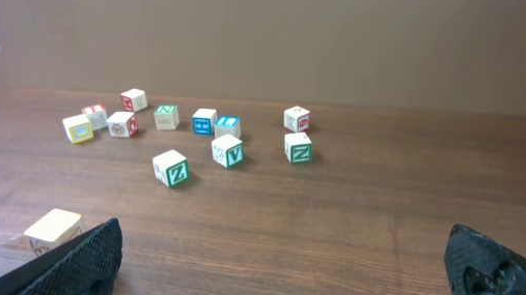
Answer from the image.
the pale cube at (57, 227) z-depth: 0.274 metres
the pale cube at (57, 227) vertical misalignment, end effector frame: 0.125 metres down
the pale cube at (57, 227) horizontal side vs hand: left
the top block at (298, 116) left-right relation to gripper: right
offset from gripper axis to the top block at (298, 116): 0.019 metres right and 0.145 metres down
